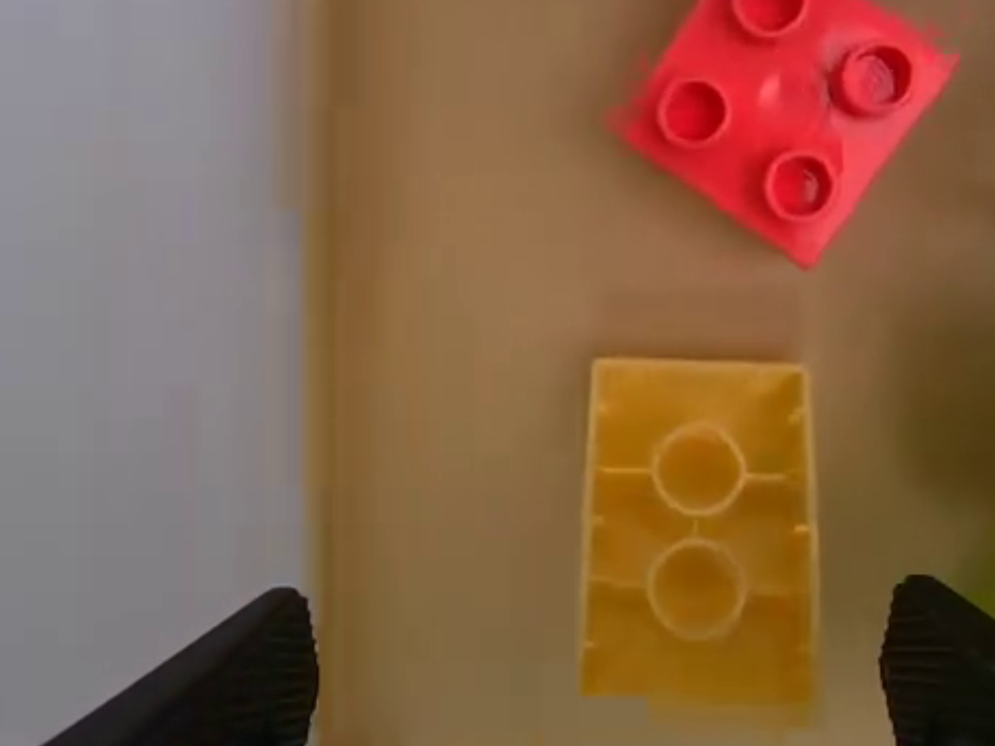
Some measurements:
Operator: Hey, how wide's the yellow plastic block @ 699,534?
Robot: approx. 32mm
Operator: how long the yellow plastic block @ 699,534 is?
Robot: approx. 49mm
